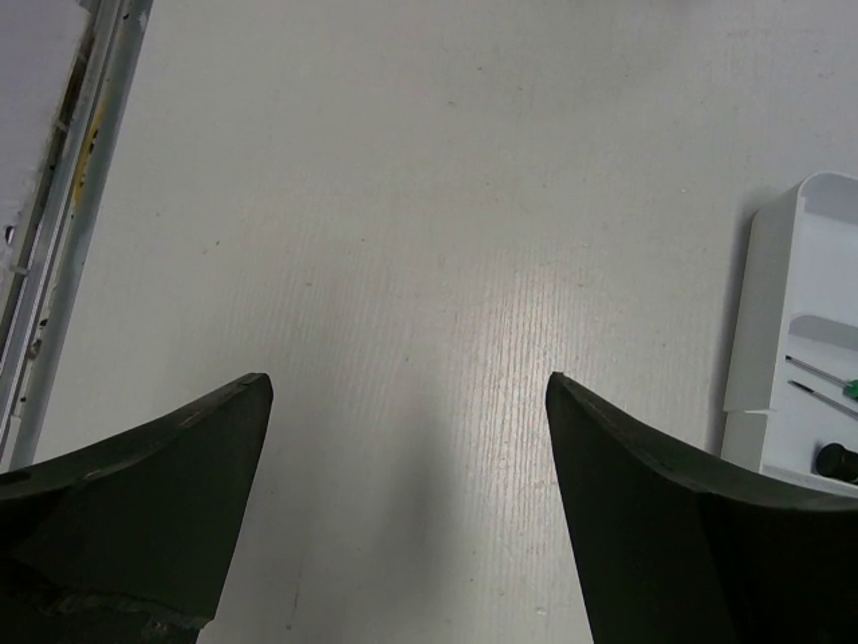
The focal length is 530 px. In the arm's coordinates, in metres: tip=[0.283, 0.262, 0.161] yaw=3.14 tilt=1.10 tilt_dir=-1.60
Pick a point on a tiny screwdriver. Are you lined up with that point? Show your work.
Tiny screwdriver: at (833, 379)
Spot straight below the gripper: (407, 414)
Error right in the picture ≈ 0.241 m
Error up in the picture ≈ 0.020 m
Picture right, in the arm's axes = (cos(yaw), sin(yaw)) = (cos(3.14), sin(3.14)) = (-1.000, 0.002)
Picture up, in the arm's axes = (-sin(yaw), cos(yaw)) = (-0.002, -1.000)
Move = error right × picture right + error up × picture up = 0.241 × (-1.000, 0.002) + 0.020 × (-0.002, -1.000) = (-0.241, -0.020) m
Target = tip + move = (0.283, 0.262) + (-0.241, -0.020) = (0.042, 0.242) m
Distance to move = √((-0.241)² + (-0.020)²) = 0.242 m
Lined up (within 0.02 m)? 0.242 ≥ 0.02, so no
